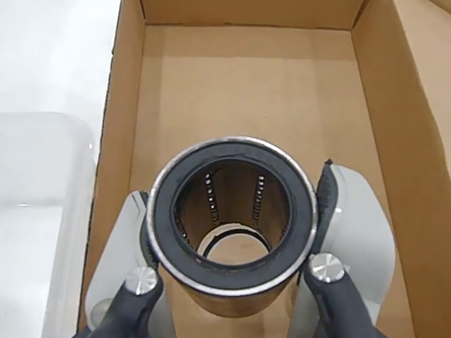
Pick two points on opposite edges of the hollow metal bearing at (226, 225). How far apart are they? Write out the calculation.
Physical span ≈ 5.2 cm
Endpoints: (175, 278), (293, 159)
Apparent span = √((293 − 175)² + (278 − 159)²) = 168 px
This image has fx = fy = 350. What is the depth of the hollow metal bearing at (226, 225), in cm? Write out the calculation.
Depth = focal length × physical span / apparent span = 350 × 5.2 / 168 = 10.8 cm
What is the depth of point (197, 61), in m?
0.314
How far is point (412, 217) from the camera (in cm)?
24.5
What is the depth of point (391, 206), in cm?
27.0
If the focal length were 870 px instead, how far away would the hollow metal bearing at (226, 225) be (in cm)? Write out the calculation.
Depth = focal length × physical span / apparent span = 870 × 5.2 / 168 = 26.9 cm
